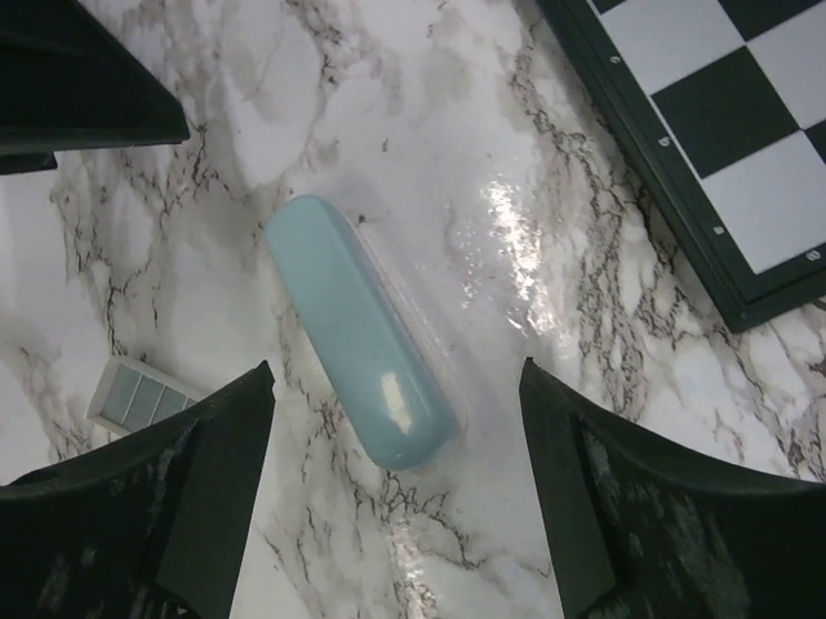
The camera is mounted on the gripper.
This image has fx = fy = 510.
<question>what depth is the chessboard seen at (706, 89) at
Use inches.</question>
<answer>I'd estimate 6.8 inches.</answer>
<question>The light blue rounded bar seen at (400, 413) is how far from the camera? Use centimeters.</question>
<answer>I'd say 15.5 centimeters.</answer>
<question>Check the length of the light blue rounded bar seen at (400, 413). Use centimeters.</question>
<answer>About 10.2 centimeters.</answer>
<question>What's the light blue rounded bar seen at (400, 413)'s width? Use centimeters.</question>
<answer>Roughly 2.9 centimeters.</answer>
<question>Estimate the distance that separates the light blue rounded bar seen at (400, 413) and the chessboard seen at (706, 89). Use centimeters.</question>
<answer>15.2 centimeters or so.</answer>
